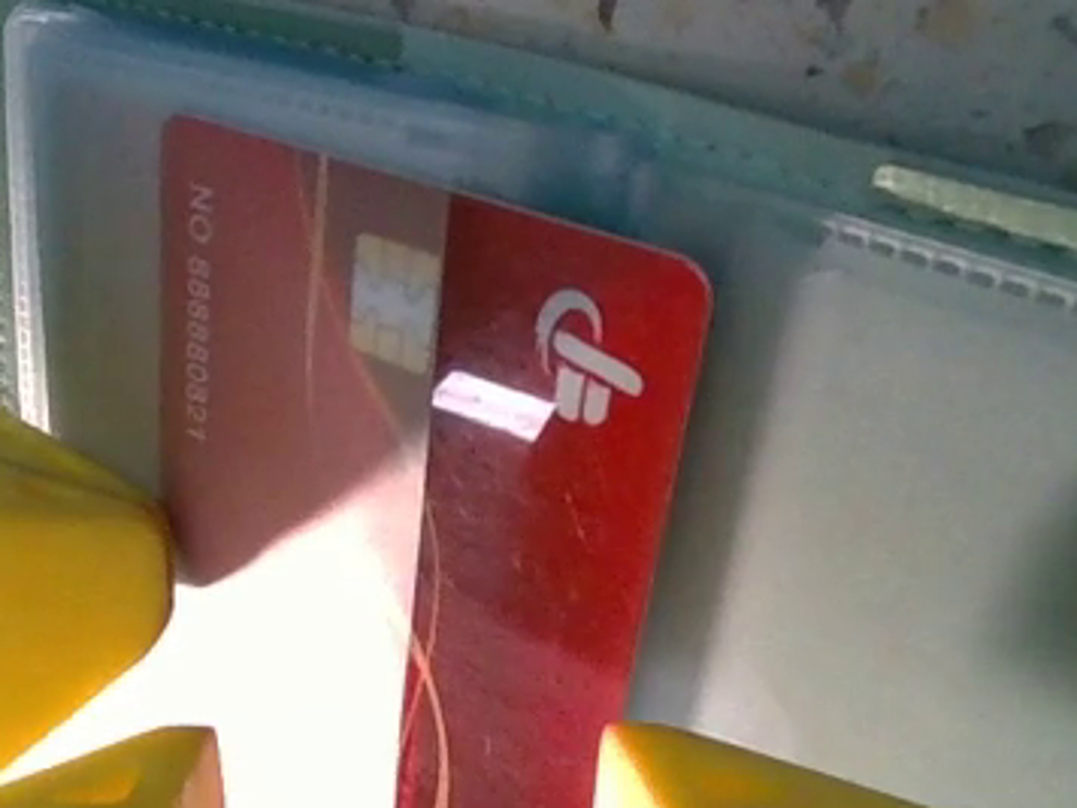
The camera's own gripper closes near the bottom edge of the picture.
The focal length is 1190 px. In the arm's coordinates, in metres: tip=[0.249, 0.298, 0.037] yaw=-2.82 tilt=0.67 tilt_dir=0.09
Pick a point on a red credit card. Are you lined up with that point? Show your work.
Red credit card: pixel (431, 391)
Spot straight below the gripper: (522, 686)
Error right in the picture ≈ -0.009 m
Error up in the picture ≈ 0.026 m
Picture right, in the arm's axes = (cos(yaw), sin(yaw)) = (cos(-2.82), sin(-2.82)) = (-0.949, -0.316)
Picture up, in the arm's axes = (-sin(yaw), cos(yaw)) = (0.316, -0.949)
Move = error right · picture right + error up · picture up = -0.009 · (-0.949, -0.316) + 0.026 · (0.316, -0.949) = (0.017, -0.022) m
New position = tip + move = (0.249, 0.298) + (0.017, -0.022) = (0.266, 0.276) m
Distance to move = √(0.017² + (-0.022)²) = 0.028 m
Lined up (within 0.02 m)? 0.028 ≥ 0.02, so no
